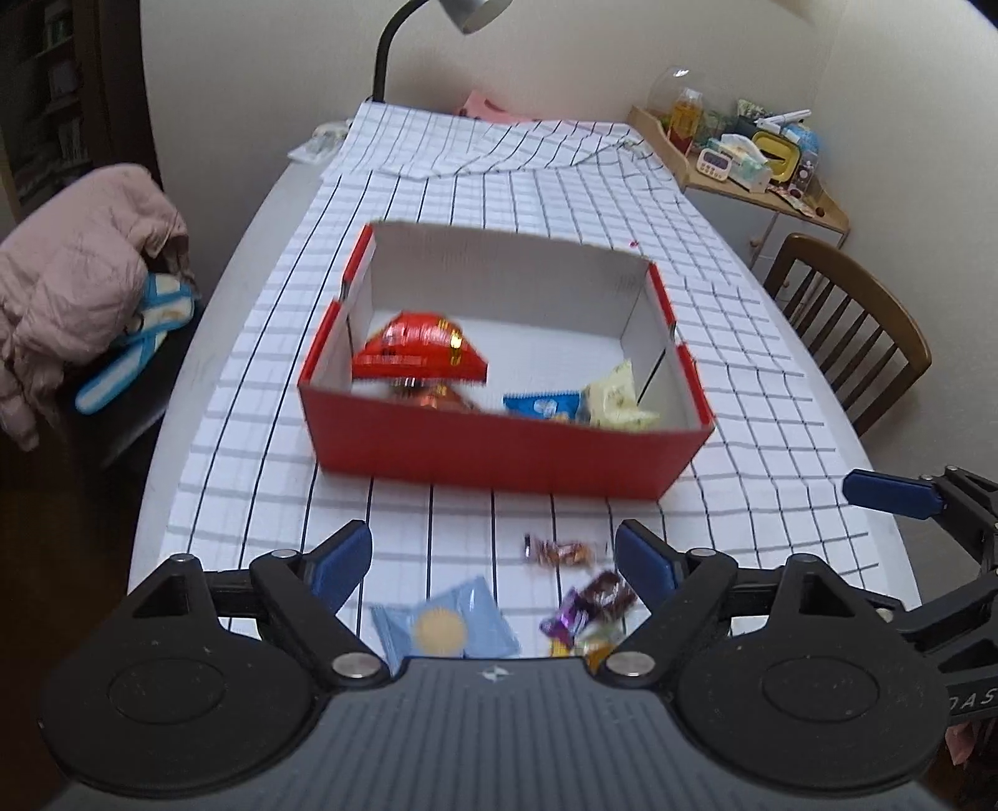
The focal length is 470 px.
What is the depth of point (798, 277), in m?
0.940
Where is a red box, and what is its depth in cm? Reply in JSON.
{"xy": [552, 314], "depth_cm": 48.7}
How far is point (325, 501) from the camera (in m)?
0.343
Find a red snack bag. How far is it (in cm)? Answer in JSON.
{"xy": [417, 344], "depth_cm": 36.8}
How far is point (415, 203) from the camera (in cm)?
65.2
